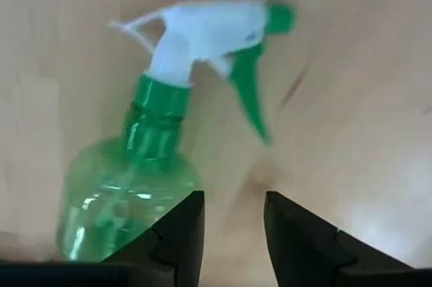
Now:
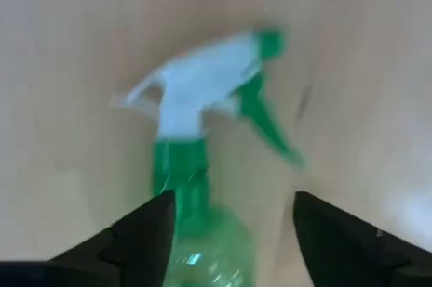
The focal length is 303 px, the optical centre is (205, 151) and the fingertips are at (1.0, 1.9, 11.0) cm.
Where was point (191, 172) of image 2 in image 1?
[167, 117]
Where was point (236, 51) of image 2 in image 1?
[246, 15]
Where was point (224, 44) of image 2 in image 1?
[234, 5]
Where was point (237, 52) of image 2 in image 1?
[247, 16]
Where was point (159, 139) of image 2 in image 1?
[147, 75]
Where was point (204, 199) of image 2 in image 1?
[171, 146]
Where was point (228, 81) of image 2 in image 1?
[229, 41]
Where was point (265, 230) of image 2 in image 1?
[221, 194]
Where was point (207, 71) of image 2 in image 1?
[212, 24]
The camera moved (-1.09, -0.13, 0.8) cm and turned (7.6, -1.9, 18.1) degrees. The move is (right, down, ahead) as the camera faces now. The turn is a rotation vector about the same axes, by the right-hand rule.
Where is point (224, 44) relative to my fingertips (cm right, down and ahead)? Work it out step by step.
In image 1: (234, 5)
Lens distortion: small, but there's too little parallax to triangulate reliably
Depth: about 15.1 cm
Right of the camera = (x - centre x) * depth / focal length = (224 - 205) * 15.1 / 303 = 0.9 cm
Down from the camera = (y - centre y) * depth / focal length = (44 - 151) * 15.1 / 303 = -5.3 cm
Offset = (right, down, depth) - fingertips = (0.9, -5.3, 15.1) - (1.0, 1.9, 11.0) = (-0.1, -7.2, 4.1) cm
Between the fingers? no
